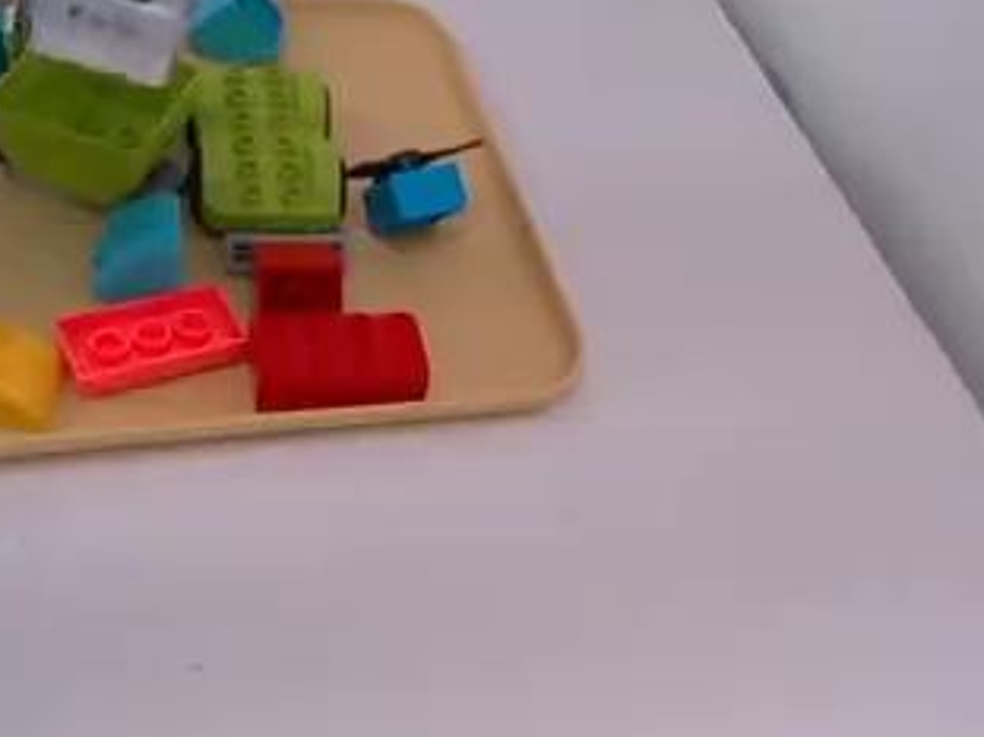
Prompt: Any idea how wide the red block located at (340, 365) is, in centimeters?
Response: about 3.4 centimeters

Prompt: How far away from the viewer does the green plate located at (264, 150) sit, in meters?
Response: about 0.512 meters

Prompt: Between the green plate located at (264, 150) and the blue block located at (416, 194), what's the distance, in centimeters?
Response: about 6.8 centimeters

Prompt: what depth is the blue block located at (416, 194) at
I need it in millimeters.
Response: about 502 millimeters

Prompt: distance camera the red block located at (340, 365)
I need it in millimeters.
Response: about 454 millimeters

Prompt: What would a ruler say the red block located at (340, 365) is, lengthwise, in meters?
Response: about 0.063 meters

